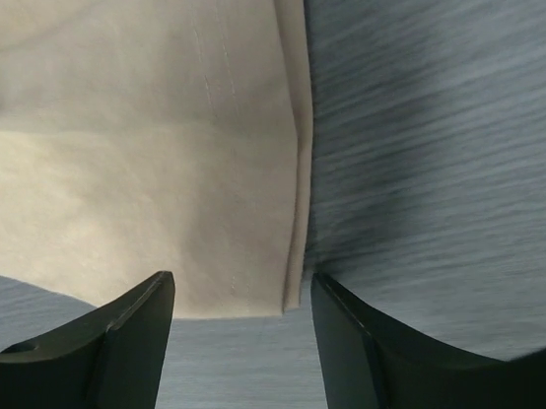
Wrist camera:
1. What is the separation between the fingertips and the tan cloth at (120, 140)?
7.2 cm
